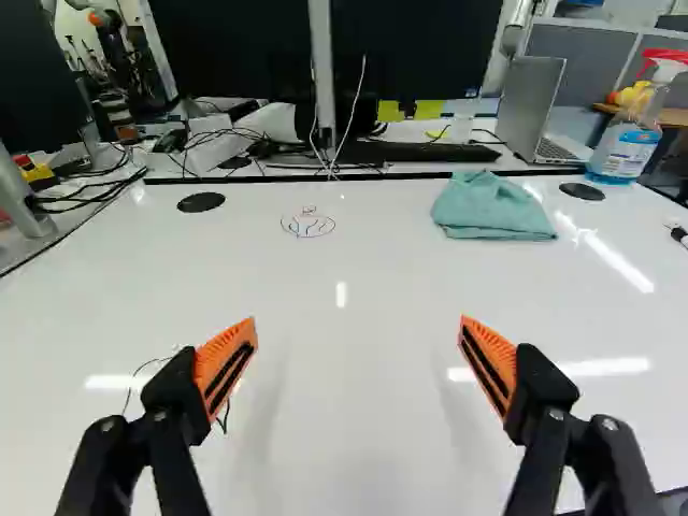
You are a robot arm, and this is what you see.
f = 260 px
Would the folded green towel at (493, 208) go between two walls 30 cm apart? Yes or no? Yes
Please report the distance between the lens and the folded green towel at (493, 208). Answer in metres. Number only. 0.441
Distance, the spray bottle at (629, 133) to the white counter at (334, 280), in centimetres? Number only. 72.3
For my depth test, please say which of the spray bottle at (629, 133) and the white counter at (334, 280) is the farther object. spray bottle
